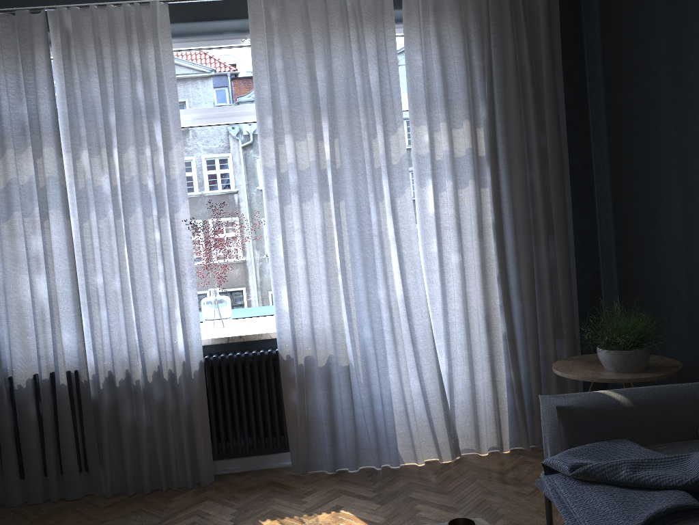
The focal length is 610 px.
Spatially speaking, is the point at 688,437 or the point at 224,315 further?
the point at 224,315

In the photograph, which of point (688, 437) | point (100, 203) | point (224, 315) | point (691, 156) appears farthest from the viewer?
point (224, 315)

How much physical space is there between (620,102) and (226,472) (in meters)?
3.17

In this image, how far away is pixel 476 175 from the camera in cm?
356

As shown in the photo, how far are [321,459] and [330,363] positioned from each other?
57 cm

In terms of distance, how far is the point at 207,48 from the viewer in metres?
3.83

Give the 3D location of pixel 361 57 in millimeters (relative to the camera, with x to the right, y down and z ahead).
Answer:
(69, -1228, 3472)

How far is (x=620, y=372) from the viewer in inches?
112

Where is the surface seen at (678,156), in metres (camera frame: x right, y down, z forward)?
(1.61, -0.57, 2.96)

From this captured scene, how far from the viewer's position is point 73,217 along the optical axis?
3.42m

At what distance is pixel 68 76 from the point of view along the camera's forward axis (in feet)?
11.0

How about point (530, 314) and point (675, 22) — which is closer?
point (675, 22)

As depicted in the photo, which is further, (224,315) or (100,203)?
(224,315)

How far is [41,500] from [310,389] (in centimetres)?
166

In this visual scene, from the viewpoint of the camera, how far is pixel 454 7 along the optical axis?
11.6 ft

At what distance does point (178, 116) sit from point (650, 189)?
2634 mm

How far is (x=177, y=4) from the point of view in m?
3.60

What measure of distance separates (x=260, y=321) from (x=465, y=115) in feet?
5.88

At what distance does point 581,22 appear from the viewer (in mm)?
3775

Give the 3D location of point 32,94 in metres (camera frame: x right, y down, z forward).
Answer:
(-1.76, -0.98, 3.36)

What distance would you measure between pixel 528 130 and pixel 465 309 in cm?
112

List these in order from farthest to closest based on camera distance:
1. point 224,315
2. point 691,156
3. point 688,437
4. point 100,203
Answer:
1. point 224,315
2. point 100,203
3. point 691,156
4. point 688,437

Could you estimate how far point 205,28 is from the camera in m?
3.71
